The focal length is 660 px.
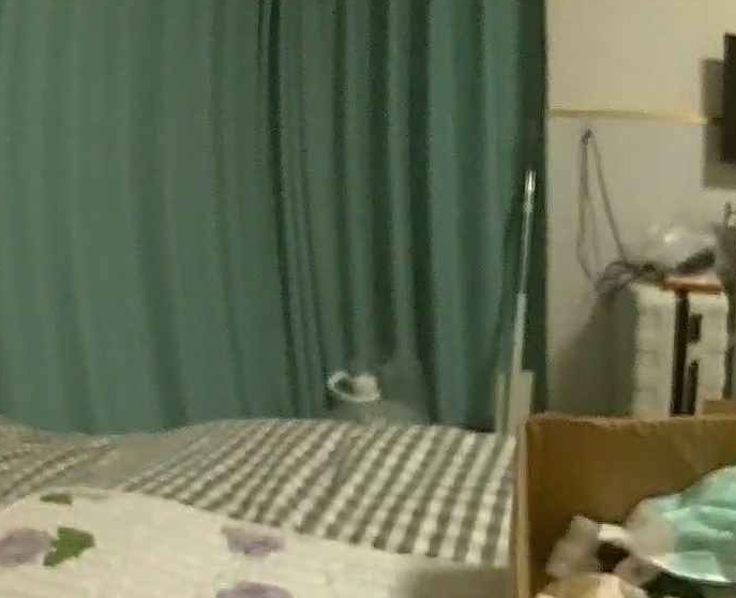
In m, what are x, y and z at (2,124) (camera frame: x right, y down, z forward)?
(-0.707, -0.357, 1.094)

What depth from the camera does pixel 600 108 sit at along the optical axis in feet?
6.529

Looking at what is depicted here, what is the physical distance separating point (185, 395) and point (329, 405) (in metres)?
0.389

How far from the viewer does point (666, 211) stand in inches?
76.74

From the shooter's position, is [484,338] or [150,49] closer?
[150,49]

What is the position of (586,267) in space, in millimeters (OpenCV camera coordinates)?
(697, -114, 2059)

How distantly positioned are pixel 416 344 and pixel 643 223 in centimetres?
86.9

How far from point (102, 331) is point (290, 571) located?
1145 millimetres

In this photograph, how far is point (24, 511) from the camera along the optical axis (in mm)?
398

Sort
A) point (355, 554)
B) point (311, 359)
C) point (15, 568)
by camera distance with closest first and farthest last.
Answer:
point (15, 568) → point (355, 554) → point (311, 359)

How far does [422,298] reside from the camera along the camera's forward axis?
2263 mm

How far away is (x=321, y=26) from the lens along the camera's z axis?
7.263 ft

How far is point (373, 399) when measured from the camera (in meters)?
1.633

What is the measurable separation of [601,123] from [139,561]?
6.517 feet

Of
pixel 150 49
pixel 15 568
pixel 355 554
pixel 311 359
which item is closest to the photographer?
pixel 15 568

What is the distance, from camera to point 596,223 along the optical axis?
2.034 metres

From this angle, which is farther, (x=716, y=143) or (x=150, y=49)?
(x=716, y=143)

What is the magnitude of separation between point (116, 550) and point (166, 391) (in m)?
1.295

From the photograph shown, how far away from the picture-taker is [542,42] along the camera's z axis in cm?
203.3

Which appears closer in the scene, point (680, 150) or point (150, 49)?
point (150, 49)

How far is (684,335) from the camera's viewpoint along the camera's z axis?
5.274 ft

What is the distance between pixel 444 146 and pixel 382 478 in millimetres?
1804

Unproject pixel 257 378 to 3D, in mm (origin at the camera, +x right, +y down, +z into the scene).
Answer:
(-360, 245, 2116)
